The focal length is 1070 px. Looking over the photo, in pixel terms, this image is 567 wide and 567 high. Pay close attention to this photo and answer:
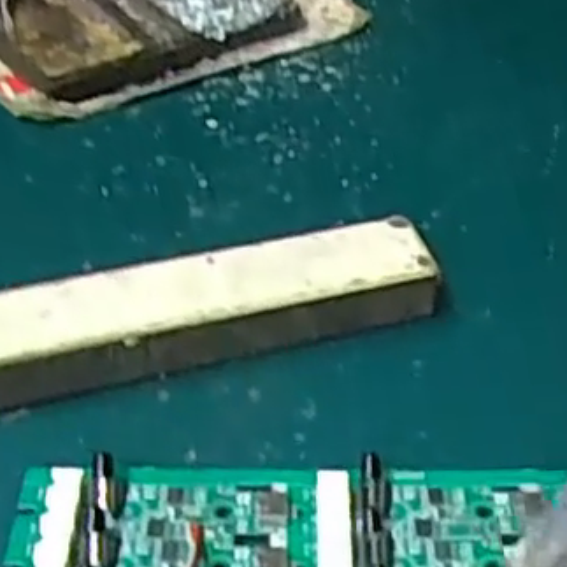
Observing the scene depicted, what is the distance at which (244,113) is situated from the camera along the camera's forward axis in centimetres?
39.2

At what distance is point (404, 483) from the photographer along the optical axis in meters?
0.26

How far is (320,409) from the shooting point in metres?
0.29

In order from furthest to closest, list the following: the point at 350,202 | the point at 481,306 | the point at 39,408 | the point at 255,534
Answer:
1. the point at 350,202
2. the point at 481,306
3. the point at 39,408
4. the point at 255,534

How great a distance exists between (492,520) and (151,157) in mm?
179

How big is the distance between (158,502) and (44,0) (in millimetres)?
234

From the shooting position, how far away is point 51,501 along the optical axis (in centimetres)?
25.4

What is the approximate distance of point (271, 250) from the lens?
309 millimetres

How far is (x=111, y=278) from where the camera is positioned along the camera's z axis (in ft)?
0.97

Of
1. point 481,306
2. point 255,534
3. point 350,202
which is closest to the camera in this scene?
point 255,534

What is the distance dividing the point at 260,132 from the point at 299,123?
0.047 ft

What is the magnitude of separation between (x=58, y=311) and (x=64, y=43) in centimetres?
15.1

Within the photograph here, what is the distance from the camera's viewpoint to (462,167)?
367mm

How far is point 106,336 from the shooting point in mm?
281

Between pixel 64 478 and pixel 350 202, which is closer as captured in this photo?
pixel 64 478

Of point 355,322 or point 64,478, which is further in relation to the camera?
point 355,322

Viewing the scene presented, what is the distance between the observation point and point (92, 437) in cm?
27.5

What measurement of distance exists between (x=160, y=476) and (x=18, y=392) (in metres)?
0.05

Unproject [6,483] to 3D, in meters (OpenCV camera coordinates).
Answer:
(-0.067, 0.049, 0.264)

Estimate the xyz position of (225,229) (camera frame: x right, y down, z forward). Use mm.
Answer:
(-18, -17, 346)

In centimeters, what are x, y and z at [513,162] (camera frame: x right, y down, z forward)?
(8.1, -4.3, 37.5)

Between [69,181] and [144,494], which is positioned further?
[69,181]

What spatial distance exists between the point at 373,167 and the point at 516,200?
0.05 meters
